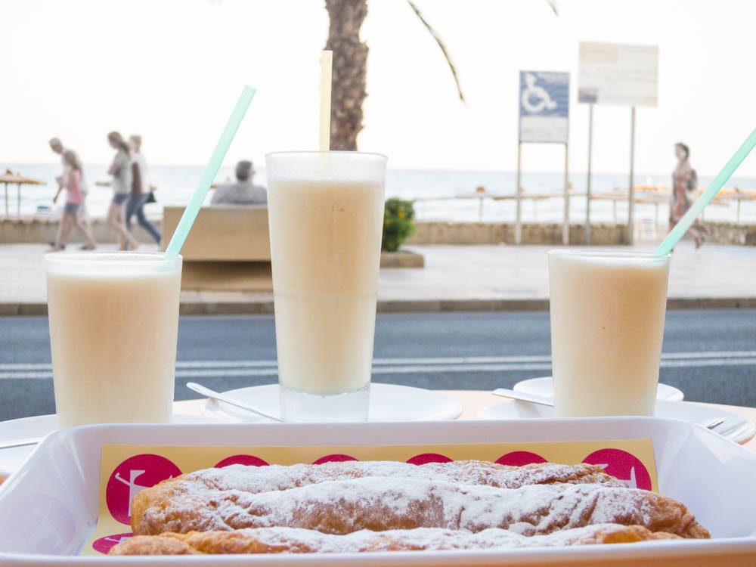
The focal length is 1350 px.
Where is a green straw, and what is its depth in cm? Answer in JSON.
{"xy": [209, 172], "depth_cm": 74.1}
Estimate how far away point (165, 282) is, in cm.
72.2
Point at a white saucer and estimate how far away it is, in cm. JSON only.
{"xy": [378, 407], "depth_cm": 82.9}
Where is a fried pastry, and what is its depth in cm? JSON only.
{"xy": [408, 508], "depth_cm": 56.0}
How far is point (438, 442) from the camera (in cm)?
64.8
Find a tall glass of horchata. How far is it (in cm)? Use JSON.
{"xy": [324, 279], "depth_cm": 75.5}
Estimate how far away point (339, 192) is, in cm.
75.5
